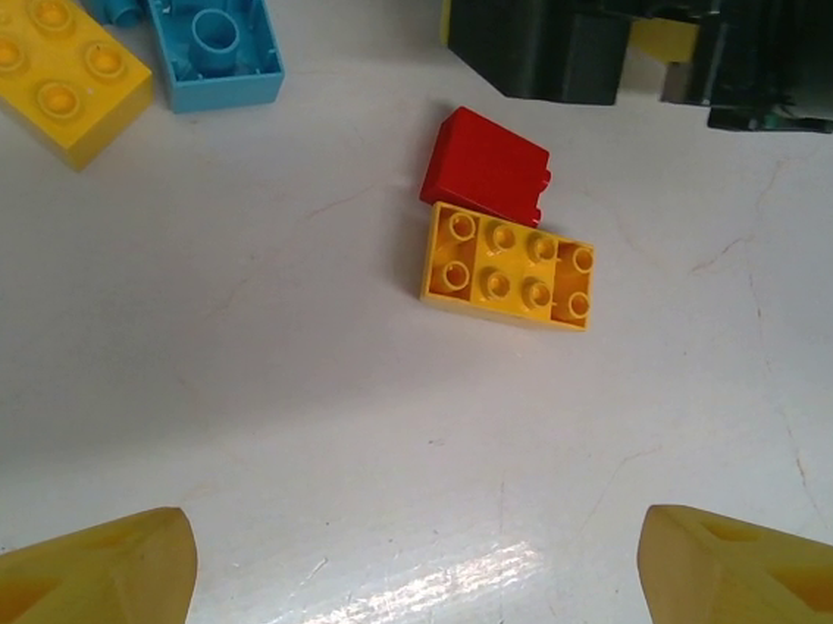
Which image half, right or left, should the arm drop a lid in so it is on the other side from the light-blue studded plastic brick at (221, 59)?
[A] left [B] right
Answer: B
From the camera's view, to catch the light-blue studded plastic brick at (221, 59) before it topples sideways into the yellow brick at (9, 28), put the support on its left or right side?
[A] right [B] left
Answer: B
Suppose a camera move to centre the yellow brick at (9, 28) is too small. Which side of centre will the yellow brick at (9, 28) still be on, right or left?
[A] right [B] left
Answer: B
